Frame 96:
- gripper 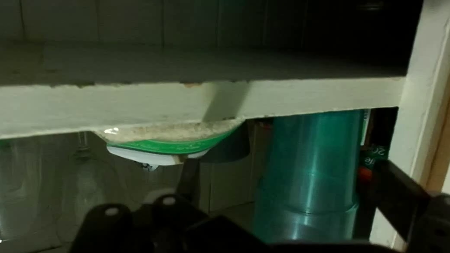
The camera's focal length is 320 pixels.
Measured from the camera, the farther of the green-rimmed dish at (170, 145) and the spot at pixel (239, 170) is the spot at pixel (239, 170).
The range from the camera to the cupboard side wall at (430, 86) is 211 mm.
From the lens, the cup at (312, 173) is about 233 mm away.
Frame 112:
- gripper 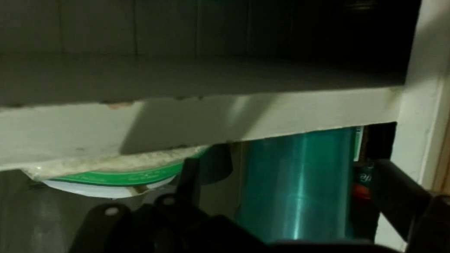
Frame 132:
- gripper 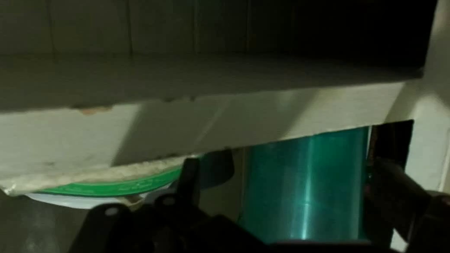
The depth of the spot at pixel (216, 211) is 521 mm.
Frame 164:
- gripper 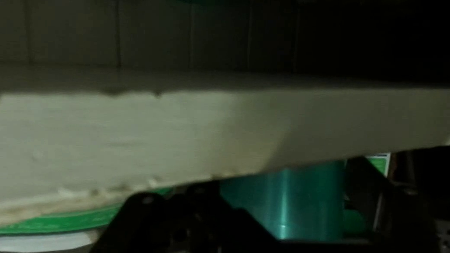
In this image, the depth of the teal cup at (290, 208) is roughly 135 mm.
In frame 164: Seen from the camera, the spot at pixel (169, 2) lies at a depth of 345 mm.
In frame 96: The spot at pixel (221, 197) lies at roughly 581 mm from the camera.
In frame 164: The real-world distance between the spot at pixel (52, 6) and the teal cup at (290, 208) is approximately 285 mm.
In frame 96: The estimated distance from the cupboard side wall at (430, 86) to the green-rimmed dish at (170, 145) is 177 mm.
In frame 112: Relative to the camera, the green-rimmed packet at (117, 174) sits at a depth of 172 mm.
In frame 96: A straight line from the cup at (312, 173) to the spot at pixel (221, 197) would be 367 mm long.
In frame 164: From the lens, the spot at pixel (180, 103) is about 62 mm away.
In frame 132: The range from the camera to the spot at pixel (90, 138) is 93 mm.
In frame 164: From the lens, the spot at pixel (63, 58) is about 304 mm away.
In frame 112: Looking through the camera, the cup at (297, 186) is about 193 mm away.
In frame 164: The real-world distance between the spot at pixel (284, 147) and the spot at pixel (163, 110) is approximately 33 mm.
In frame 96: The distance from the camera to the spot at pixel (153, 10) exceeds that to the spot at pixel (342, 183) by 174 mm.
